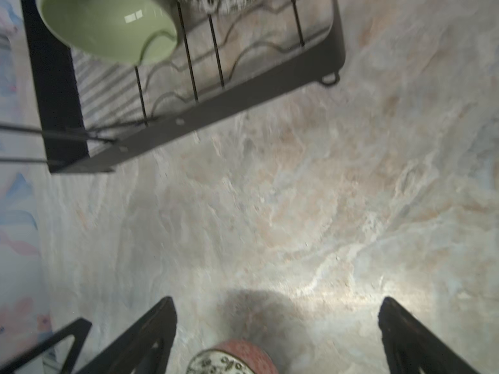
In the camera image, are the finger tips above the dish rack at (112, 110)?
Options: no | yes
no
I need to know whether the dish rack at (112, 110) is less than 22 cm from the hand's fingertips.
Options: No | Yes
No
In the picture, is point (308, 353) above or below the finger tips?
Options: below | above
below
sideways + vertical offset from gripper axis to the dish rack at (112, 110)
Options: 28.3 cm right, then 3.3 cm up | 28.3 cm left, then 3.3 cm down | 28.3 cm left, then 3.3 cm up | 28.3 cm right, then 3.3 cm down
28.3 cm left, then 3.3 cm up
